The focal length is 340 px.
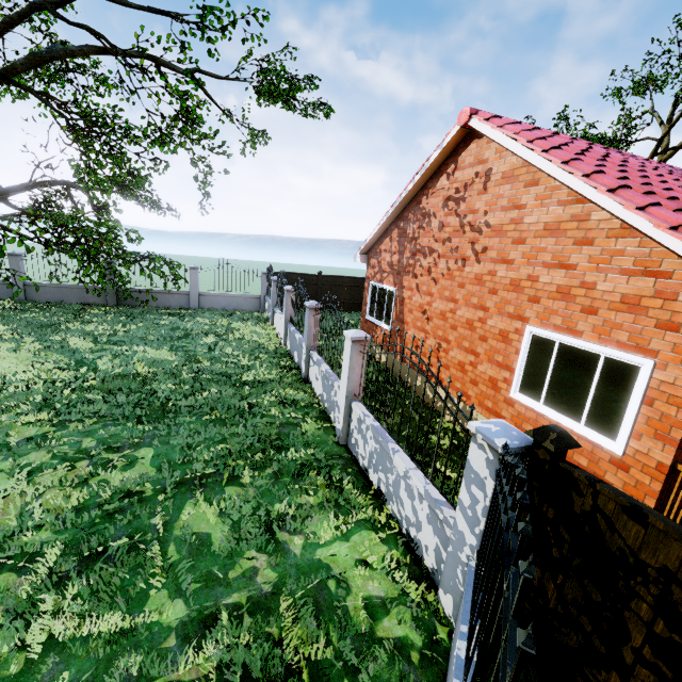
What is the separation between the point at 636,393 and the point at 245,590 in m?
5.55

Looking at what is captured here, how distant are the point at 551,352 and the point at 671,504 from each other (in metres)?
2.50

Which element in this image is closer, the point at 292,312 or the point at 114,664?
the point at 114,664

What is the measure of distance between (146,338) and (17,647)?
10.3 meters

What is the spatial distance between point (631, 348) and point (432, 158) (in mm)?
6238

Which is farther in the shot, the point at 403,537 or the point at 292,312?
the point at 292,312

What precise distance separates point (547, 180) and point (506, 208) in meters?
0.88

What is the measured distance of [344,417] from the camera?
688 centimetres

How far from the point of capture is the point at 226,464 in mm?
6016

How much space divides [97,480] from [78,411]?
2670 millimetres

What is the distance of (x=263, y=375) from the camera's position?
10.1 meters

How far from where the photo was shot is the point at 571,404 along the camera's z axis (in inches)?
216

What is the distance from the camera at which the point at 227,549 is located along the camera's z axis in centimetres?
446

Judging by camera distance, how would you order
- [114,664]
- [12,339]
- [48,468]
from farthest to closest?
[12,339] > [48,468] > [114,664]

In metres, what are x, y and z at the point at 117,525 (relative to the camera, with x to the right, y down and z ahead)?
(-2.99, 2.48, 4.57)

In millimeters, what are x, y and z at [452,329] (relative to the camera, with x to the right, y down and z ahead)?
(2679, -269, 8203)

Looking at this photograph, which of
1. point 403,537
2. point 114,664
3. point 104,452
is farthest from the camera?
point 104,452

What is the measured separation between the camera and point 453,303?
8164mm

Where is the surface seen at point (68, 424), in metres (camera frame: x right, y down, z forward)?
(-5.44, 1.67, 6.81)

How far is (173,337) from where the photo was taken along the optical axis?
43.2 ft

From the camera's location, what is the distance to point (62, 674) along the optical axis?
310 centimetres

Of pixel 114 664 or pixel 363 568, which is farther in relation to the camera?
pixel 363 568

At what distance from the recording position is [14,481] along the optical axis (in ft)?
16.8
